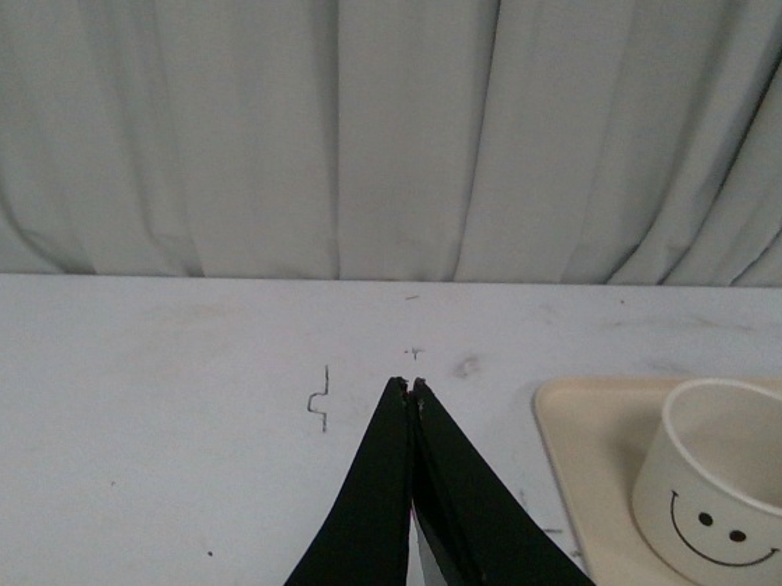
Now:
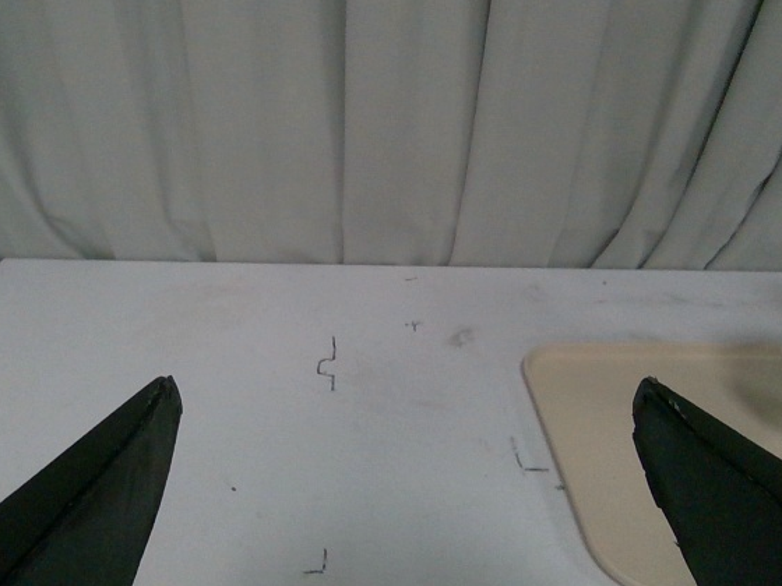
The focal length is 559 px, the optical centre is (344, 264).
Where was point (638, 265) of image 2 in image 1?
[659, 281]
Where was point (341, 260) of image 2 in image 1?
[337, 275]
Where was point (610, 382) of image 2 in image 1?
[630, 423]
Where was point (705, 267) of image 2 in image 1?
[732, 283]
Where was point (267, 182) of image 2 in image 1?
[254, 195]
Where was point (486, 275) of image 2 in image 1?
[494, 293]
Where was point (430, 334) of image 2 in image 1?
[432, 363]
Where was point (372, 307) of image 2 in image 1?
[369, 331]
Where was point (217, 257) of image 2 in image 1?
[204, 272]
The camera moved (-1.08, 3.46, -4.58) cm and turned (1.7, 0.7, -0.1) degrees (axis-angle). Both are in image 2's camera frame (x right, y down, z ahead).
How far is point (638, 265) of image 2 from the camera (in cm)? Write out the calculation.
Match in image 1: (659, 281)
Lens distortion: small
With the camera's turn undone = (659, 281) rotated by (-1.7, -0.7, 0.1) degrees = (650, 298)
Parallax in y = 298 − 265 = 33 px
Pixels from centre = 298 − 264 = 34 px
Depth = (focal length × move down − pixels from centre × move ahead) / parallax = (559 × 3.46 − 34 × (-4.58)) / 33 = (1934.14 − (-155.72)) / 33 = 2089.86 / 33 = 63.3 cm
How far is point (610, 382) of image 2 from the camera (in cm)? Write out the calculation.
Match in image 1: (630, 423)
Lens distortion: small
With the camera's turn undone = (630, 423) rotated by (-1.7, -0.7, 0.1) degrees = (624, 441)
Parallax in y = 441 − 382 = 59 px
Pixels from centre = 441 − 264 = 177 px
Depth = (focal length × move down − pixels from centre × move ahead) / parallax = (559 × 3.46 − 177 × (-4.58)) / 59 = (1934.14 − (-810.66)) / 59 = 2744.8 / 59 = 46.5 cm
